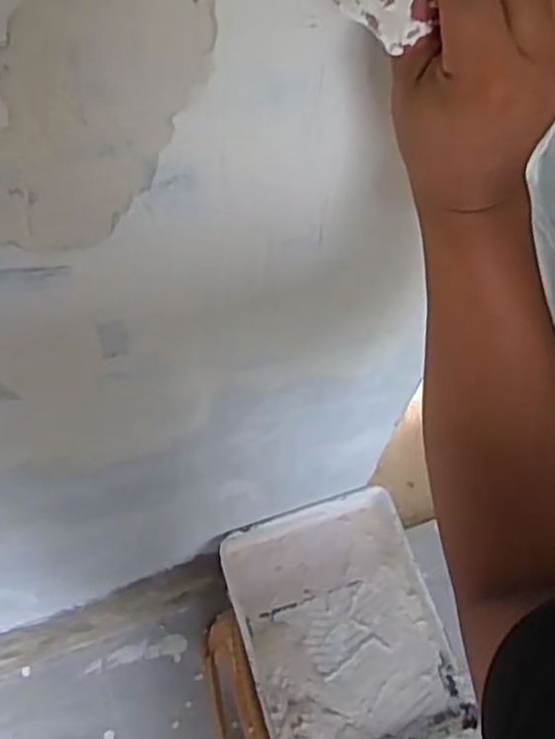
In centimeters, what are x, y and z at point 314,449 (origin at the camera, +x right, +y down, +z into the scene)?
(4.6, 9.6, 87.2)

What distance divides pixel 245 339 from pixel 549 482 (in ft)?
0.90

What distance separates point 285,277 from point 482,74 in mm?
264

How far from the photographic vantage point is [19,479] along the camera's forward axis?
64.0cm

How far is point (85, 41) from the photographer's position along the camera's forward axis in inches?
11.59

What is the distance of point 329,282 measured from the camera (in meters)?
0.53

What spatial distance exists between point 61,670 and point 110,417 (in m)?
1.00

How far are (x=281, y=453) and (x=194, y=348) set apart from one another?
31.1cm

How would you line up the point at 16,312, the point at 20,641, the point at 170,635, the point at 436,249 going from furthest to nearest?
1. the point at 170,635
2. the point at 20,641
3. the point at 16,312
4. the point at 436,249

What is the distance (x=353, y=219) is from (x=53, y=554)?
24.08 inches

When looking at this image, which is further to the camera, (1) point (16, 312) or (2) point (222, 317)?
(2) point (222, 317)

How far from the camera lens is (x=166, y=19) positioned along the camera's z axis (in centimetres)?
29.8

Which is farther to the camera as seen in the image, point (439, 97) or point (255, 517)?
point (255, 517)

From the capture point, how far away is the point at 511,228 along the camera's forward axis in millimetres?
344

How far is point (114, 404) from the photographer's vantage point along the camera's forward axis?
0.58 metres

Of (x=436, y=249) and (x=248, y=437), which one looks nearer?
(x=436, y=249)

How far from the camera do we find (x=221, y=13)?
0.30 metres

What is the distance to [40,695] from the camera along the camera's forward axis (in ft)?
4.55

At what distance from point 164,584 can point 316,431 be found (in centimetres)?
53.4

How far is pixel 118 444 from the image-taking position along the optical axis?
2.146ft

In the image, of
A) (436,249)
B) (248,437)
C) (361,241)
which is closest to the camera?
(436,249)

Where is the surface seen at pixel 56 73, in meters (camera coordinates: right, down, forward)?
(-0.097, -0.130, 0.303)

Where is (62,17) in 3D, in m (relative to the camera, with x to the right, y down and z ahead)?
(-0.088, -0.144, 0.283)
